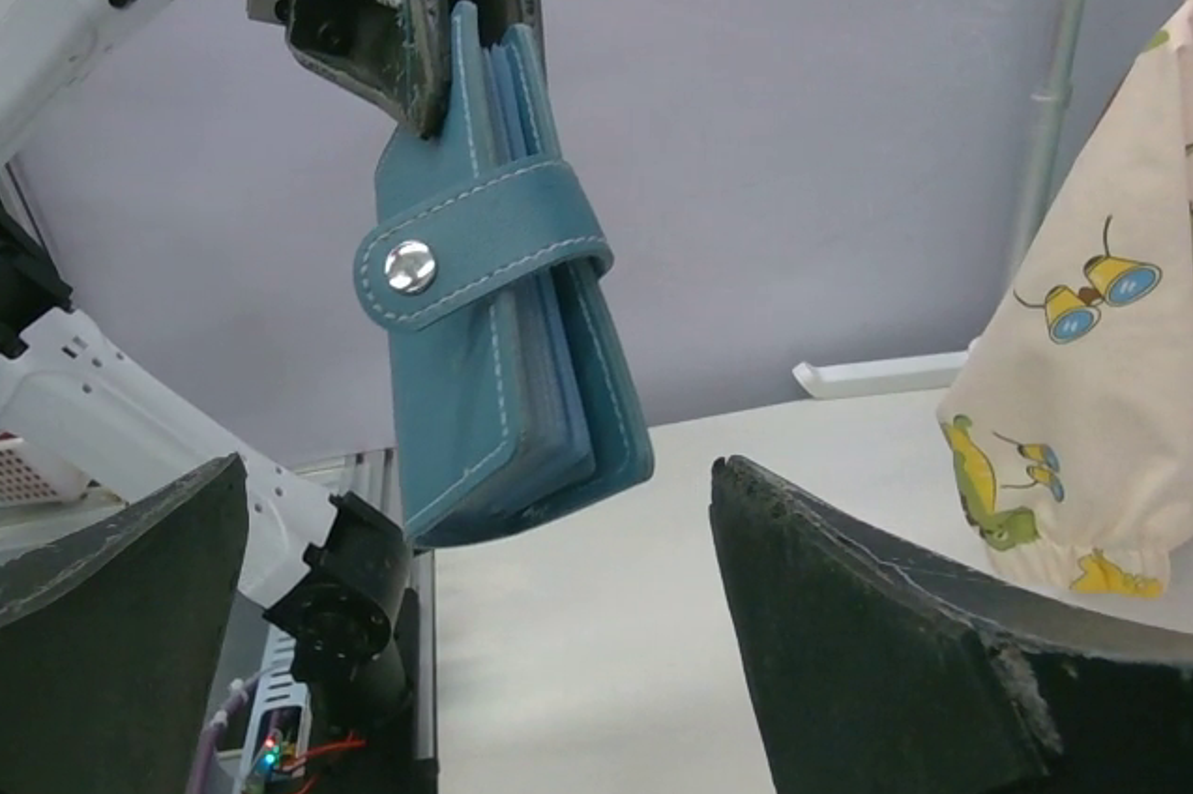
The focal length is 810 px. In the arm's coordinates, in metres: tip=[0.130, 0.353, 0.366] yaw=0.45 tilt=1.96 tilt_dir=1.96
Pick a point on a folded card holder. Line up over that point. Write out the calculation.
Folded card holder: at (500, 356)
Spot straight below the gripper: (476, 470)
Error right in the image ≈ 0.008 m
Error up in the image ≈ 0.002 m
Image right, in the arm's axes = (cos(yaw), sin(yaw)) = (cos(0.45), sin(0.45)) = (0.900, 0.435)
Image up, in the arm's axes = (-sin(yaw), cos(yaw)) = (-0.435, 0.900)
Move = error right * image right + error up * image up = 0.008 * (0.900, 0.435) + 0.002 * (-0.435, 0.900) = (0.006, 0.005) m
Goal = tip + move = (0.130, 0.353) + (0.006, 0.005) = (0.136, 0.358) m
Distance to move = sqrt(0.006^2 + 0.005^2) = 0.008 m
Lined up before moving (within 0.02 m)? 0.008 < 0.02, so yes
